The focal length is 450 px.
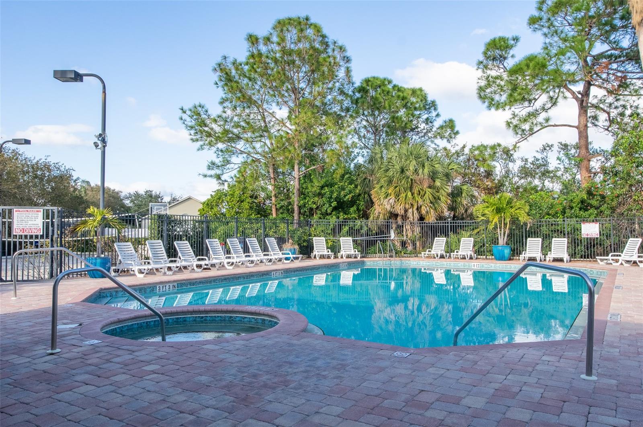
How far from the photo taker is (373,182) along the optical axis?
21.2 meters

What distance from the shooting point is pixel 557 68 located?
18375 millimetres

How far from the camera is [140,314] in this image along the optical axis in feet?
20.8

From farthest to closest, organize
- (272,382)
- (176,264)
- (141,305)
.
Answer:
(176,264), (141,305), (272,382)

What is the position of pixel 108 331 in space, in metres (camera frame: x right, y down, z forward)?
(-2.76, 1.53, 5.81)

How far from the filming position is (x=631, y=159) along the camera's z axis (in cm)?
1608

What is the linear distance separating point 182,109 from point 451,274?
1344 centimetres

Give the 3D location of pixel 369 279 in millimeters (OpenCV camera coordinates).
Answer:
(1473, 2005, 13625)

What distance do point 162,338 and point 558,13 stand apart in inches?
802

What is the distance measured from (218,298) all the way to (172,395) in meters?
6.27

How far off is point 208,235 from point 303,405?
1351 centimetres

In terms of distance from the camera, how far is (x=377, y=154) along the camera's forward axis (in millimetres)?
20766

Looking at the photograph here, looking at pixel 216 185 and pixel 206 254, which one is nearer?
pixel 206 254

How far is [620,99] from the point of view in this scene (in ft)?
64.3

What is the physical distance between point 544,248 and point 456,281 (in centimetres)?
675

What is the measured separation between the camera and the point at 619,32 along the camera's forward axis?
704 inches

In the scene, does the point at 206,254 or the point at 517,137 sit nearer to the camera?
the point at 206,254

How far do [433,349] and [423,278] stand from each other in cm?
915

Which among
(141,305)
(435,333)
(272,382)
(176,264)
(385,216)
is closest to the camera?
(272,382)

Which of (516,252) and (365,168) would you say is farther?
(365,168)

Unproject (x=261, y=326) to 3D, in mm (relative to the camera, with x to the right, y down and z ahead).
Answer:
(-887, 1662, 6566)

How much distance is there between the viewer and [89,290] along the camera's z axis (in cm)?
860

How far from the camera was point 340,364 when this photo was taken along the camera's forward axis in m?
3.91
